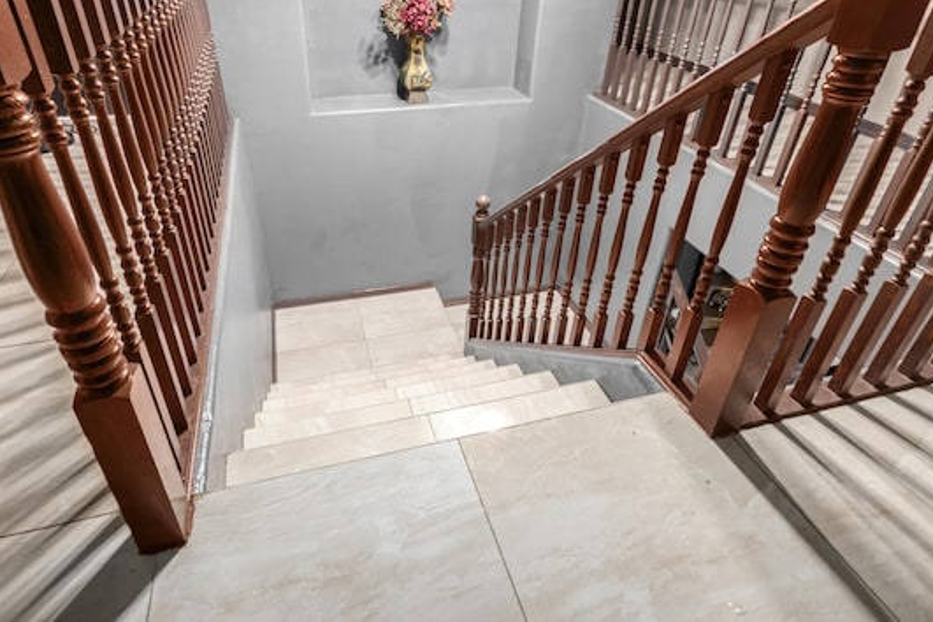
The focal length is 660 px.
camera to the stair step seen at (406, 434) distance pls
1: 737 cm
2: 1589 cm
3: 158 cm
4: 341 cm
3
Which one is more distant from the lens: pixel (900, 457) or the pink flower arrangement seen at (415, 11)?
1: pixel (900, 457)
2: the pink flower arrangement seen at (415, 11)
2
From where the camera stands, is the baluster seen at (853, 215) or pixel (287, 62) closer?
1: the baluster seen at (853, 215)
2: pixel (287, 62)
1
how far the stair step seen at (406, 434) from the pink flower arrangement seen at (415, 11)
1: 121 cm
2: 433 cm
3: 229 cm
3
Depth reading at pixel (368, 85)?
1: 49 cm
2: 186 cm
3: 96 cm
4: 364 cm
4
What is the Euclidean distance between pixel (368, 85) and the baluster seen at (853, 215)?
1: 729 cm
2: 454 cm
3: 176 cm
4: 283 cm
4
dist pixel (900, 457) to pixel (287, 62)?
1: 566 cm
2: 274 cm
2
